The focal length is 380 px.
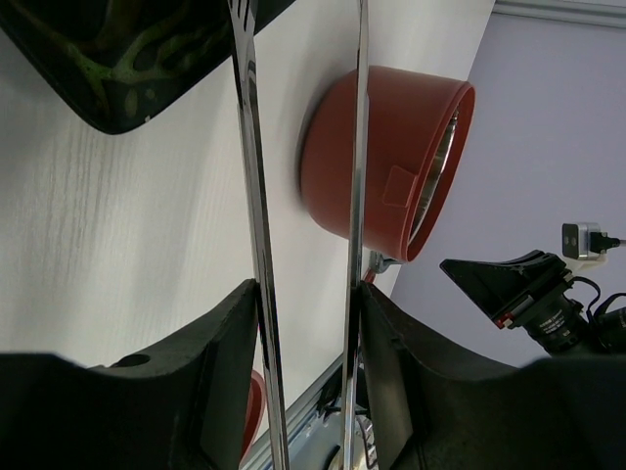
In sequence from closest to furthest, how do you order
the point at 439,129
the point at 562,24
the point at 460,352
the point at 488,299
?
the point at 460,352
the point at 439,129
the point at 488,299
the point at 562,24

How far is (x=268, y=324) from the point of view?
135 millimetres

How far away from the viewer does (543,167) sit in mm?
797

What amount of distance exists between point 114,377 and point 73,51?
110 mm

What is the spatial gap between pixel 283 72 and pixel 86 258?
154 millimetres

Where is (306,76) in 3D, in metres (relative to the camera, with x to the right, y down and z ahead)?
(-0.005, -0.110, 0.259)

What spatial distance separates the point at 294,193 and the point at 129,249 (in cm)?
14.9

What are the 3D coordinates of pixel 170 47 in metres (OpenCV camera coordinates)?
(-0.053, -0.070, 0.139)

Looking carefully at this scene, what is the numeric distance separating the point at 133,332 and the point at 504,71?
0.882 m

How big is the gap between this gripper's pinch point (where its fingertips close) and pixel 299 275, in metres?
0.230

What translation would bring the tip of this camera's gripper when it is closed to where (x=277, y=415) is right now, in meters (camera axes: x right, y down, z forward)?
(-0.012, 0.046, -0.009)

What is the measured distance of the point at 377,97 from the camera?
0.847 feet

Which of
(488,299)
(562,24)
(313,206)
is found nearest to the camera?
(313,206)

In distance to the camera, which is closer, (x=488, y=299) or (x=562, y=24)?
(x=488, y=299)

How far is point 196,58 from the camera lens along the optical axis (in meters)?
0.145

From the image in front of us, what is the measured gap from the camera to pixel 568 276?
41.0cm

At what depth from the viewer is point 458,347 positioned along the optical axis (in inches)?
3.28

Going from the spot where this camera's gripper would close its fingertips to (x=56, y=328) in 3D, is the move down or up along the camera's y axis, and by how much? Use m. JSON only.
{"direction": "down", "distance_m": 0.019}

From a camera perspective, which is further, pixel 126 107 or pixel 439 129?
pixel 439 129

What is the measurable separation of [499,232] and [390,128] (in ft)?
2.339

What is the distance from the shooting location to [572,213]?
784 millimetres

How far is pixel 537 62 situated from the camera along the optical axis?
2.549ft

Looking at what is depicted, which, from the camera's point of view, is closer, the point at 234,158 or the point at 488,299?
the point at 234,158

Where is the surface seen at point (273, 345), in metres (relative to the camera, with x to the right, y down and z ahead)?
(-0.015, 0.038, 0.136)

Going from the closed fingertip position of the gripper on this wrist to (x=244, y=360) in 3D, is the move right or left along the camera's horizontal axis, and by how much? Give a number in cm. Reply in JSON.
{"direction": "left", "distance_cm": 1.9}

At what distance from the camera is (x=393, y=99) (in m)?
0.252

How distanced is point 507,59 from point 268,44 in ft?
2.554
